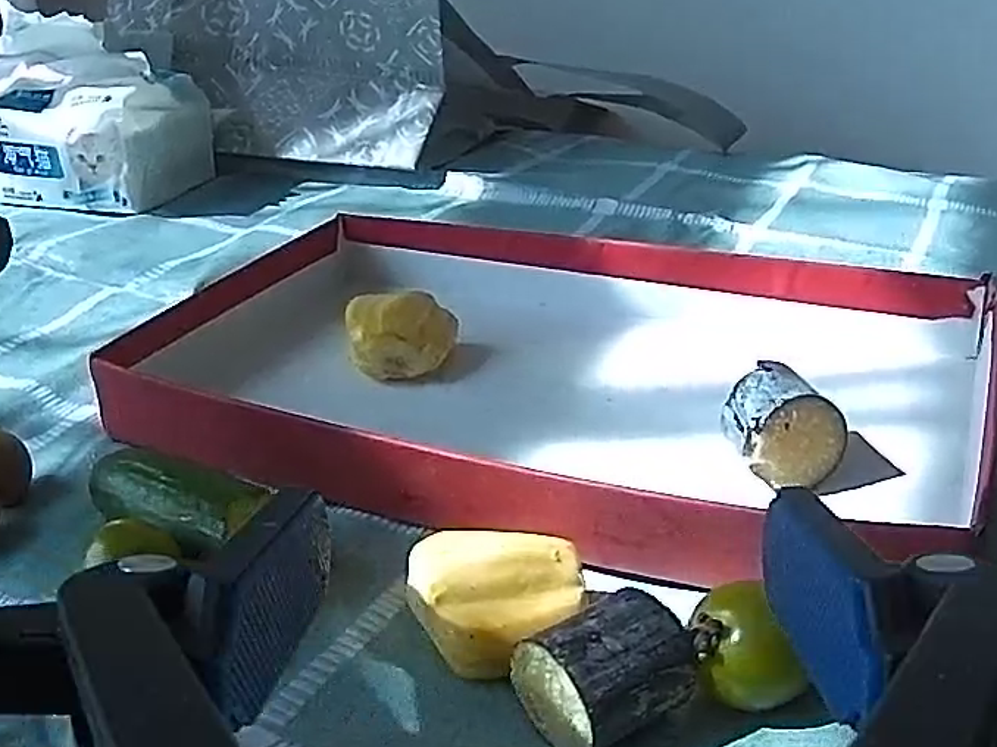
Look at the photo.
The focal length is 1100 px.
Determine if the silver-skinned chunk near column 787, row 422 sits right or left of the grey gift bag near column 302, row 75 in the picture. Answer in JSON.
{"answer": "right"}
To bring the silver-skinned chunk near column 787, row 422 to the tissue pack, should the robot move it toward the left or the right side of the image? Answer in JSON.
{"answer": "left"}
Does the silver-skinned chunk near column 787, row 422 have a width below 1 in? Answer in JSON.
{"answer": false}
Would carrying the dark-skinned chunk near column 606, row 672 to the tissue pack move it farther from the camera or closer to the camera? Answer in JSON.
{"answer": "farther"}
Regarding the picture, is the silver-skinned chunk near column 787, row 422 down or up from the grey gift bag near column 302, row 75? Answer in JSON.
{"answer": "down"}
Horizontally in the photo, is the path from the grey gift bag near column 302, row 75 to the dark-skinned chunk near column 606, row 672 to the right or to the left? Answer in JSON.
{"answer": "right"}
Relative to the tissue pack, is the silver-skinned chunk near column 787, row 422 up or down in the image? Answer in JSON.
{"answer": "down"}
